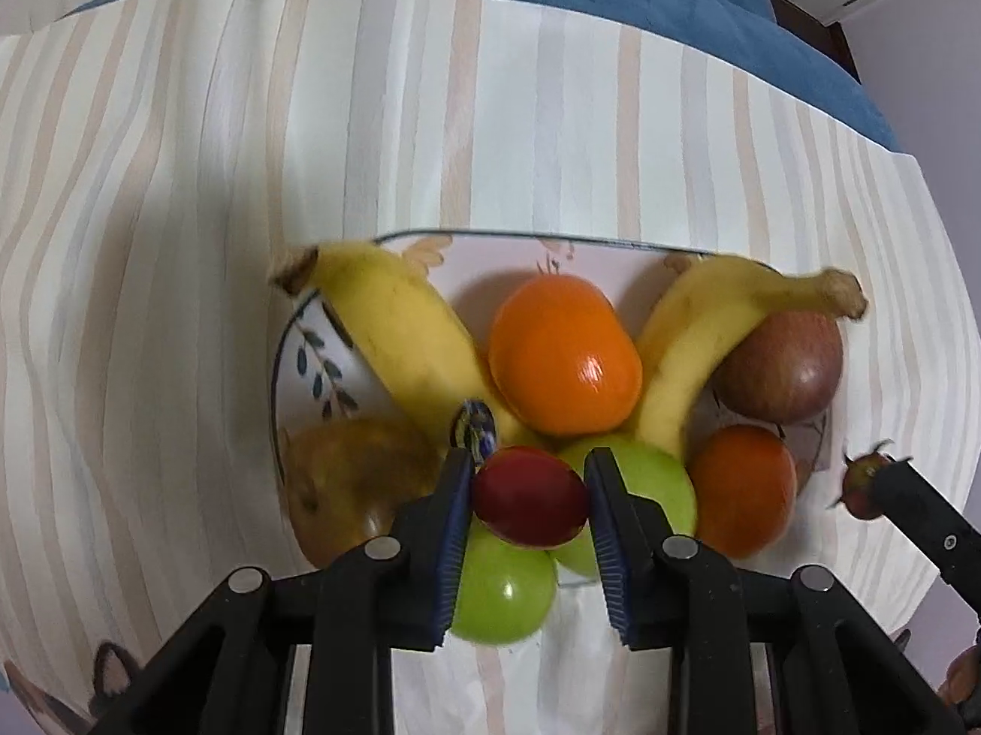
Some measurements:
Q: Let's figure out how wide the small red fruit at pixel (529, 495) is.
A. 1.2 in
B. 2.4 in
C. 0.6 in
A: A. 1.2 in
